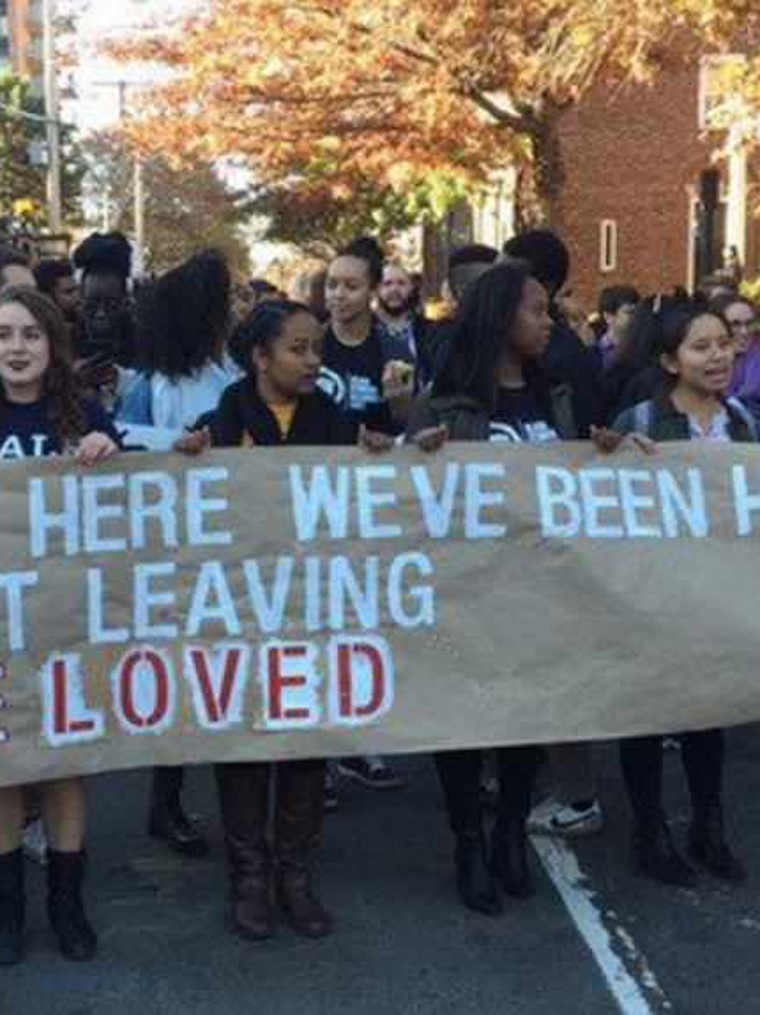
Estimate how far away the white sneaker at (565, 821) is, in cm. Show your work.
Edges: (528, 818), (603, 822)
Actual span across the view ~ 26.0 cm
Apparent span = sqrt((603 - 528)**2 + (822 - 818)**2) = 75 px
Focal length ~ 1600 px
Depth = focal length * actual span / apparent span = 1600 * 26.0 / 75 = 554.7 cm
